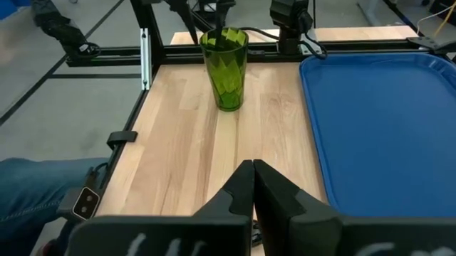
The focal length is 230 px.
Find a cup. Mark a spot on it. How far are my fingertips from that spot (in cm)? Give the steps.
Where the fingertips would meet: at (250, 168), depth ~ 10.9 cm
Cup: at (226, 92), depth ~ 46.6 cm
Forward = object depth - fingertip depth = 46.6 - 10.9 = 35.7 cm
Right of the fingertips ~ -1.3 cm
Down from the fingertips ~ -9.2 cm
Distance = sqrt(forward**2 + right**2 + down**2) = sqrt(35.7**2 + (-1.3)**2 + (-9.2)**2) = 36.9 cm
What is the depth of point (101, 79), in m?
2.084
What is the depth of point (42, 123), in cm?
176.4
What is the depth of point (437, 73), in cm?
53.2
